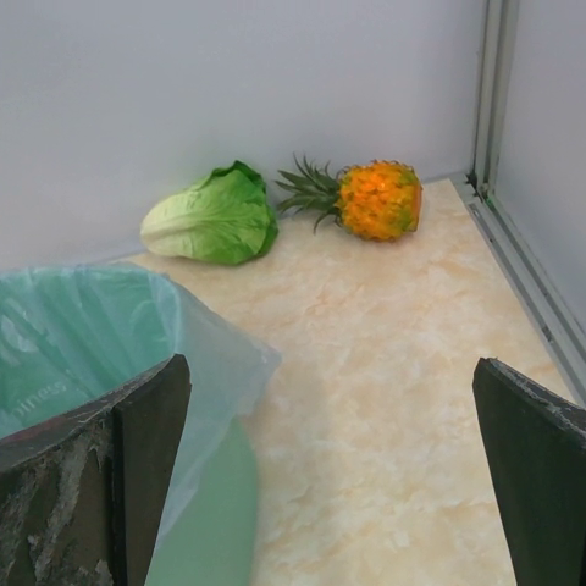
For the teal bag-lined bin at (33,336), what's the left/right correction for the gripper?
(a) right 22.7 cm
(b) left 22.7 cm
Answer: (b) left 22.7 cm
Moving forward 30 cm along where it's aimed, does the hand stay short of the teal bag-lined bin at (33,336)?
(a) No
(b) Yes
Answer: (a) No
